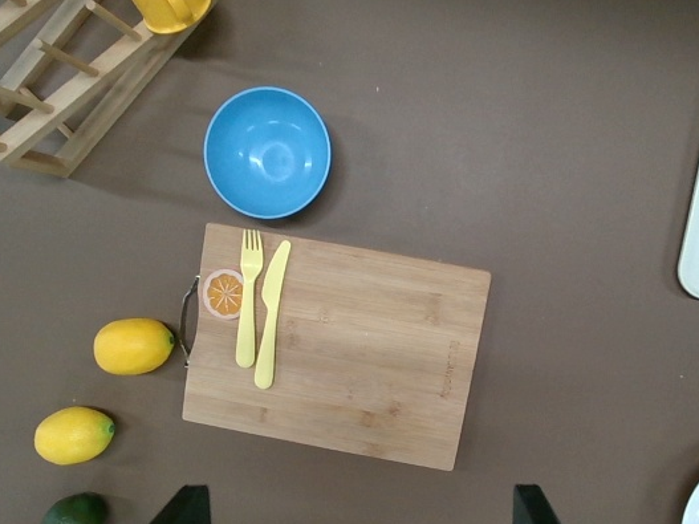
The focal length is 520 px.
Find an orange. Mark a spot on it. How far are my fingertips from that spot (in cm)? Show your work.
Where the fingertips would meet: at (363, 495), depth ≈ 16.4 cm
Orange: at (224, 283), depth ≈ 59.0 cm
Forward = object depth − fingertip depth = 59.0 − 16.4 = 42.6 cm
Right of the fingertips ≈ -18.6 cm
Down from the fingertips ≈ -8.3 cm
Distance = √(forward² + right² + down²) = √(42.6² + (-18.6)² + (-8.3)²) = 47.2 cm
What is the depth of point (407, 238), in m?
0.589
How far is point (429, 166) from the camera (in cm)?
57.9
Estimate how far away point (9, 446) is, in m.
0.635
